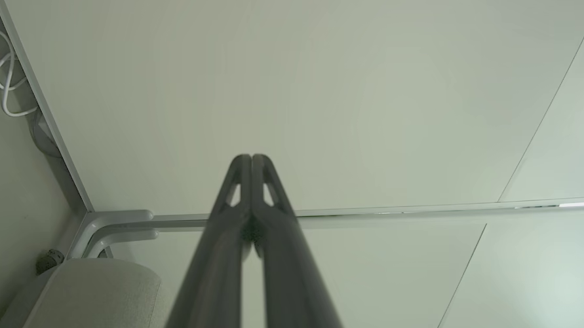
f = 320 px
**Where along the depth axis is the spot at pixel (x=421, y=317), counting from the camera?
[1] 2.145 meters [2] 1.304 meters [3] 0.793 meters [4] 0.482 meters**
[2] 1.304 meters

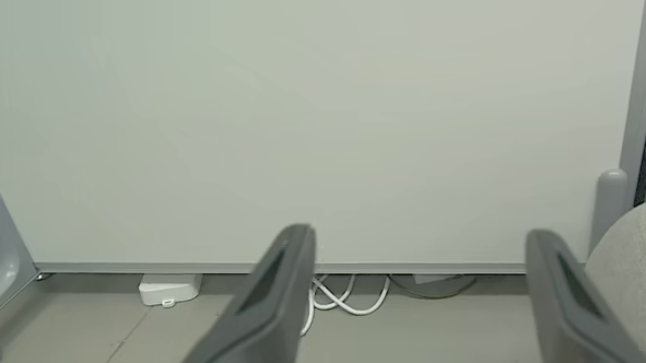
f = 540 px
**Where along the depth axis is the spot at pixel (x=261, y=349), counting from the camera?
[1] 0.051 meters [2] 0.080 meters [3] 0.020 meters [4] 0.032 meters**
[2] 0.080 meters

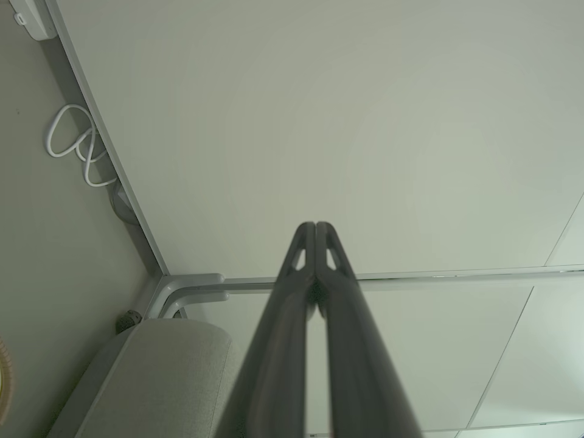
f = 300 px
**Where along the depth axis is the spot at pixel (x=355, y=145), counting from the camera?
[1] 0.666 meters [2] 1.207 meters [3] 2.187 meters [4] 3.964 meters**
[1] 0.666 meters

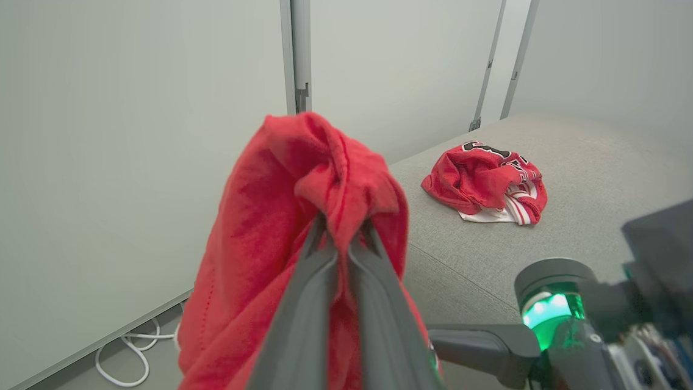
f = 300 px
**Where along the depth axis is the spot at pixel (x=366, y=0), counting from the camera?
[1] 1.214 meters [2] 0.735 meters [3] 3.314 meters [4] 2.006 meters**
[2] 0.735 meters

